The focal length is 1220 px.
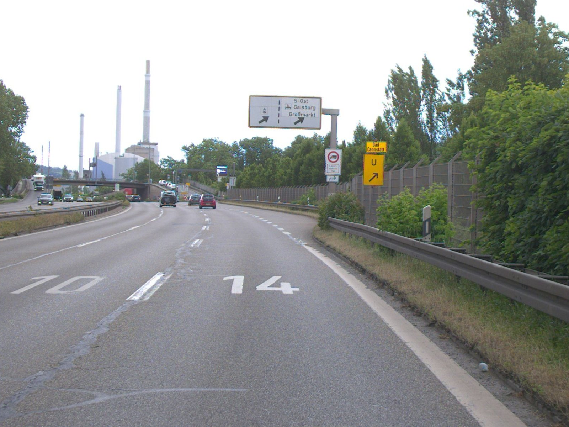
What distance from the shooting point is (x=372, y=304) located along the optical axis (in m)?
16.6

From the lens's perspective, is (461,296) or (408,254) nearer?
(461,296)

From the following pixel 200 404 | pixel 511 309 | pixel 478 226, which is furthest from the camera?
pixel 478 226

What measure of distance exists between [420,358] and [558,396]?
3136 millimetres

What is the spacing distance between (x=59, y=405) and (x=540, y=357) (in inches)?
157

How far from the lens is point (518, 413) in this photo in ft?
27.9

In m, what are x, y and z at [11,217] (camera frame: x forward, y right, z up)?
(46.16, -10.32, -0.15)

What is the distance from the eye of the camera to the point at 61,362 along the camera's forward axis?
1091cm

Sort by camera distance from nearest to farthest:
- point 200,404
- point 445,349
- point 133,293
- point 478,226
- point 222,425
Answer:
point 222,425 → point 200,404 → point 445,349 → point 133,293 → point 478,226

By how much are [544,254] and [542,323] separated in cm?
276

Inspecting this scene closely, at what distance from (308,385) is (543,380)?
1907 millimetres

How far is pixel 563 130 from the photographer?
13392 millimetres

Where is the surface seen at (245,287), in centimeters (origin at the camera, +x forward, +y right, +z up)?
(1918, -62, -115)

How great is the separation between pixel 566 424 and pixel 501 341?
3420 millimetres

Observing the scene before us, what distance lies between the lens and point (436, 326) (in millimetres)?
13792

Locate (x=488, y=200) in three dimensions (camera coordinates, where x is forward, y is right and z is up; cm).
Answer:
(2051, 343, 21)

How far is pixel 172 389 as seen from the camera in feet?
31.1

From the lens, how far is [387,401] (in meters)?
9.08

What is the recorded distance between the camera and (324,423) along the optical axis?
26.5 ft

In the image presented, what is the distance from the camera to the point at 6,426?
26.0 feet

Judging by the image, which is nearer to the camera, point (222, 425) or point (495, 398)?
point (222, 425)

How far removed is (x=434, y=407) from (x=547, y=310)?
2.75m

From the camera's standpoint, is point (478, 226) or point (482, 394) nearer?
point (482, 394)
